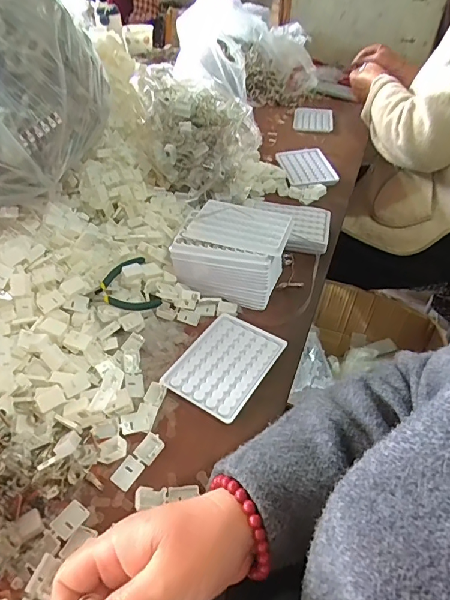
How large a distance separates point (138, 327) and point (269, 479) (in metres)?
0.29

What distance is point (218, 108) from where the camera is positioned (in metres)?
0.73

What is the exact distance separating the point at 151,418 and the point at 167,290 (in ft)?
0.57

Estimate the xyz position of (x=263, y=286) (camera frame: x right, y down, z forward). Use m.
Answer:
(0.049, -0.017, 0.522)

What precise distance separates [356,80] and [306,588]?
1221 millimetres

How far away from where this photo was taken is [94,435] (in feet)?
1.32

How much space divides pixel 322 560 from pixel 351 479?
0.04 m

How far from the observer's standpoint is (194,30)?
1008mm

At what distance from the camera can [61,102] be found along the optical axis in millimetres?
472

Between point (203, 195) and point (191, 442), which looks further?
point (203, 195)

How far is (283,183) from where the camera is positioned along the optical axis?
79.0 centimetres

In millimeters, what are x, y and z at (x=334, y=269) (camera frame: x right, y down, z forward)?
(296, -84, 1111)

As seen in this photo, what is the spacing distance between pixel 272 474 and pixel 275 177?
64.4 centimetres

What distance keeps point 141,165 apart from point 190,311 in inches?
12.57

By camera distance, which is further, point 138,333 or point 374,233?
point 374,233

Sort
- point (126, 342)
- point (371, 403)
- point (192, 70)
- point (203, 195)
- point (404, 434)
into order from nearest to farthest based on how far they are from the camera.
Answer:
1. point (404, 434)
2. point (371, 403)
3. point (126, 342)
4. point (203, 195)
5. point (192, 70)

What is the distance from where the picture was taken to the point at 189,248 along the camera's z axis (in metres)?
0.52

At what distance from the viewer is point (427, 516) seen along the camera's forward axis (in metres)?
0.20

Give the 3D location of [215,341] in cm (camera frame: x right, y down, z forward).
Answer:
(-1.1, 5.1, 50.3)

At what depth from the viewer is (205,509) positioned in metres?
0.25

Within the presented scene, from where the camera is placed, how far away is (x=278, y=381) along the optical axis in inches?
18.45

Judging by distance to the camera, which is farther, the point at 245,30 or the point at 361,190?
the point at 245,30

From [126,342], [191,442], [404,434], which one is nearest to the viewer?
[404,434]
